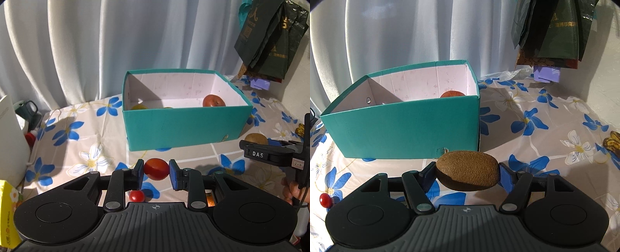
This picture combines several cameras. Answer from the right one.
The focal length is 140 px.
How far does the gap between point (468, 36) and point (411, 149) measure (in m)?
0.389

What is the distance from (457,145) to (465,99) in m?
0.079

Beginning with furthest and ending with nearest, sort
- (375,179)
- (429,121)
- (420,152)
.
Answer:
1. (420,152)
2. (429,121)
3. (375,179)

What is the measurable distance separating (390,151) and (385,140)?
0.083 feet

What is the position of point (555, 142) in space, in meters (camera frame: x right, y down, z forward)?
(0.179, 0.025, 0.250)

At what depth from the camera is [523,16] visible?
0.233 m

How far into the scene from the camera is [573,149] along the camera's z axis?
0.771 feet

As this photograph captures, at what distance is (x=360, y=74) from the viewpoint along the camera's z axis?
33.9cm

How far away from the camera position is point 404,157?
227 mm

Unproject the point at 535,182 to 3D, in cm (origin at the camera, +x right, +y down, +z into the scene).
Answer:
(4.4, 3.3, 8.1)

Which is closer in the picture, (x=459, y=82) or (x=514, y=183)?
(x=514, y=183)

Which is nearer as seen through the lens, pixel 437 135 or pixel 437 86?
pixel 437 135

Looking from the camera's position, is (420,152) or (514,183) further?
(420,152)

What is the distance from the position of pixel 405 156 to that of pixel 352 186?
0.391 ft

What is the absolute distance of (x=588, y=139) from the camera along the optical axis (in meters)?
0.251

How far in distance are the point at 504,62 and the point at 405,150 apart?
1.551ft

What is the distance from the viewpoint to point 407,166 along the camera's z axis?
0.219 meters

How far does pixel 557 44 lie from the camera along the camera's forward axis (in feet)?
0.764

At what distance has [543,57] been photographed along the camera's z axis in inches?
11.88

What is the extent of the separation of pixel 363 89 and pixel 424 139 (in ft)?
0.875

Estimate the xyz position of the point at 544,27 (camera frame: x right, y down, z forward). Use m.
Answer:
(0.178, -0.237, 0.232)

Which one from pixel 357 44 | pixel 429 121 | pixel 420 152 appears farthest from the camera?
pixel 357 44

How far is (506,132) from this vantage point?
0.916 feet
